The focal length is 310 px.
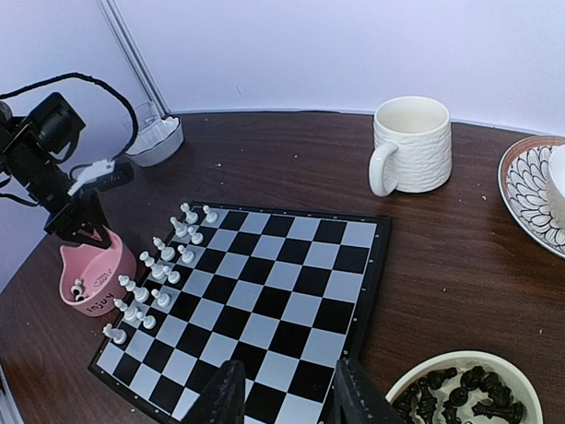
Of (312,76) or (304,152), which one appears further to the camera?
(312,76)

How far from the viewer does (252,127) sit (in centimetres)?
59.1

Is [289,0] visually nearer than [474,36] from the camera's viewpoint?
No

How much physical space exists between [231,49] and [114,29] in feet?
1.24

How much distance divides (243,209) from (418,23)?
14.84 inches

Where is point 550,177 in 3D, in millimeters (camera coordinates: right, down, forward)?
(259, -32, 224)

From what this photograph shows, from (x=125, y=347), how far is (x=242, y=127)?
0.45m

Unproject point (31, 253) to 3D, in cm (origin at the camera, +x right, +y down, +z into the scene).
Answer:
(-56.1, 9.6, 54.1)

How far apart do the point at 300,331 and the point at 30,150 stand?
38.1cm

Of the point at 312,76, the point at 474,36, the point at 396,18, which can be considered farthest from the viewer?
the point at 312,76

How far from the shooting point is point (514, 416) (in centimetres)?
15.0

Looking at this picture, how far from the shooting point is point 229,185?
0.48 metres

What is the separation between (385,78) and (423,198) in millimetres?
244

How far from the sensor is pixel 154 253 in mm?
418

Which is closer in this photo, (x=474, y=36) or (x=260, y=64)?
(x=474, y=36)

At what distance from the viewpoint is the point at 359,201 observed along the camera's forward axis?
1.240 ft

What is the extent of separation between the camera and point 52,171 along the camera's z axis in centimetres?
33.4

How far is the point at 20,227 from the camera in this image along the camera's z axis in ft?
1.75

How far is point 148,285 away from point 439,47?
528mm

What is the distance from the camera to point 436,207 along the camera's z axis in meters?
0.33

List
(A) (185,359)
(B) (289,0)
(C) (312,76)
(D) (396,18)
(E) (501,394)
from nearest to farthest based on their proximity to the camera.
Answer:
(E) (501,394), (A) (185,359), (D) (396,18), (B) (289,0), (C) (312,76)

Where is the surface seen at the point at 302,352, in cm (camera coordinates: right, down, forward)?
(1.7, 12.1, 25.2)

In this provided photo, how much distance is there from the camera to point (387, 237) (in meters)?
0.31
